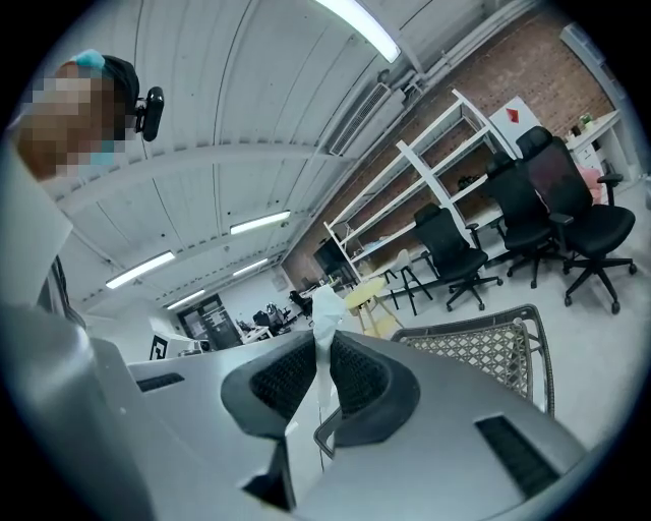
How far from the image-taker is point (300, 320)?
5253 mm

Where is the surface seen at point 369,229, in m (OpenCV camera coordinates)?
(0.874, -0.542, 3.003)

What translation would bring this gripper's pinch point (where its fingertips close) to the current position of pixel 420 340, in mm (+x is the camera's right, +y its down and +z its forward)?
(408, 306, 438)

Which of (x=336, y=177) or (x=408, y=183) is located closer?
(x=408, y=183)

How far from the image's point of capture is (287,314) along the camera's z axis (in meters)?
5.36

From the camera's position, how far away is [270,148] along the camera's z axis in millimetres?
1559

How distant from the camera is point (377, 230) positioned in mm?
2880

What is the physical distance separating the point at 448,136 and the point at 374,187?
1.35 meters

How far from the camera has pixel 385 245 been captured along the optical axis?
2.86 meters

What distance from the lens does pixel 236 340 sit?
184.23 inches

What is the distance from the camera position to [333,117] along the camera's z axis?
1.65m

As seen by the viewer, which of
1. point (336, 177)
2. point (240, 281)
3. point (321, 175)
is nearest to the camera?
point (321, 175)

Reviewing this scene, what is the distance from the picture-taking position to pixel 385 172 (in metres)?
1.85

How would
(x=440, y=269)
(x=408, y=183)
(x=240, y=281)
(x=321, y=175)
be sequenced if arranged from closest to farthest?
(x=440, y=269) → (x=408, y=183) → (x=321, y=175) → (x=240, y=281)

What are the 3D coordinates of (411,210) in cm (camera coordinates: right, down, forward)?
(140.2, -76.2, 228.2)

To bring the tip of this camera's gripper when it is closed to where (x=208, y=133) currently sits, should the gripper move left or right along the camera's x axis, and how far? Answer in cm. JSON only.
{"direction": "left", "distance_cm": 115.0}

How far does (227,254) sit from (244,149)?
3.01 m

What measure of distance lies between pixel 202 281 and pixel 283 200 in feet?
10.99

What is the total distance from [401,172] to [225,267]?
4.99 m

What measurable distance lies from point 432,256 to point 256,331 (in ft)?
11.58

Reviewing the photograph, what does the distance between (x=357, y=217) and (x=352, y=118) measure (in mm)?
1822

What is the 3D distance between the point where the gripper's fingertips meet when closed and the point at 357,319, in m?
2.93

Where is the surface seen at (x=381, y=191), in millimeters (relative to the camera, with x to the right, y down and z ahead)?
(989, -1151, 2526)

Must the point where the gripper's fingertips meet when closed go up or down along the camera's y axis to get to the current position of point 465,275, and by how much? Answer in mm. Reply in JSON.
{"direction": "down", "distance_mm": 117}

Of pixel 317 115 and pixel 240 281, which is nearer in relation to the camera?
pixel 317 115

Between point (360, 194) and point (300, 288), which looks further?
point (300, 288)

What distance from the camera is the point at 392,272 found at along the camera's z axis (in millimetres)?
2171
